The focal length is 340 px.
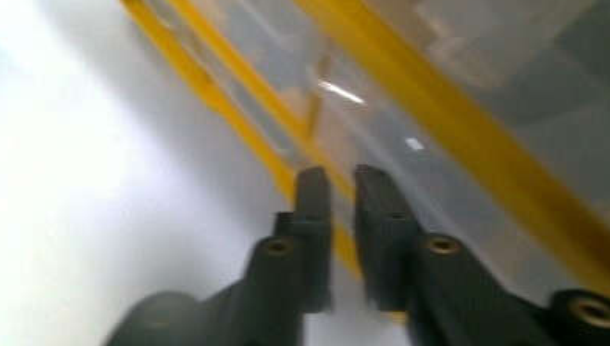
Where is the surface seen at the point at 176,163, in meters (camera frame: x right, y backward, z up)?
(-0.113, -0.298, 0.008)

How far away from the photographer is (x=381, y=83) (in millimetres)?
98

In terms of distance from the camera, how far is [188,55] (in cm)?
30.2

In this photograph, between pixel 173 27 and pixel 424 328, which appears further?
pixel 173 27

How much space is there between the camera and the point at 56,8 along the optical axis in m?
0.339

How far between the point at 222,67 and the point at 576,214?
0.197 metres

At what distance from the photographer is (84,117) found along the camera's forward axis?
0.305 metres

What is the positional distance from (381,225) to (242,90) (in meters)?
0.160

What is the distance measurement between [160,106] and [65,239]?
13.6 centimetres

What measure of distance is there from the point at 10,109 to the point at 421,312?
1.243 ft

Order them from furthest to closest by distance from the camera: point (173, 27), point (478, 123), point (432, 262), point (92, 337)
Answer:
point (173, 27) > point (92, 337) > point (478, 123) > point (432, 262)

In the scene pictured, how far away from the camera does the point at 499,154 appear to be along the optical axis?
8.3 centimetres

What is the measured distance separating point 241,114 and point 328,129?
0.463 ft

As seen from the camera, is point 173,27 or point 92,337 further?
point 173,27

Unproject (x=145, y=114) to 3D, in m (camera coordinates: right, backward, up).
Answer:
(-0.146, -0.311, 0.054)

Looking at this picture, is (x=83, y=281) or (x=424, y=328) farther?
(x=83, y=281)

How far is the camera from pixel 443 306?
0.184 ft

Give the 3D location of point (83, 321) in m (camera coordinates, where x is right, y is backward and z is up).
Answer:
(-0.166, -0.254, -0.112)

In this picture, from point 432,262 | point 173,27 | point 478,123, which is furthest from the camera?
point 173,27

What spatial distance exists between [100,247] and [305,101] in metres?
0.216

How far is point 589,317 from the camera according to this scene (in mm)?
55

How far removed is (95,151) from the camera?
29.6cm

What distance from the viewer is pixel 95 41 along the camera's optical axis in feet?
1.085
